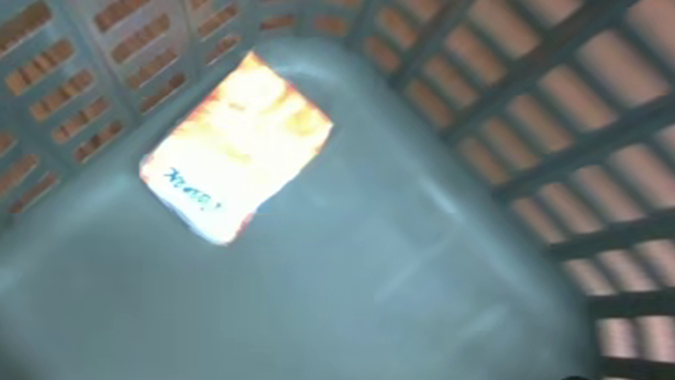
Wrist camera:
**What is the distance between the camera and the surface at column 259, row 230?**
27.8 centimeters

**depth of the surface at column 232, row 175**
25.3 centimeters

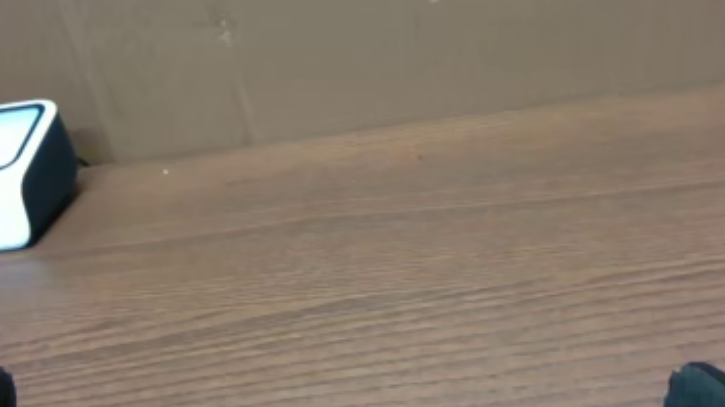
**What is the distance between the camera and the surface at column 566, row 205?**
46.5 centimeters

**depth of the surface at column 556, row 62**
59.7 centimeters

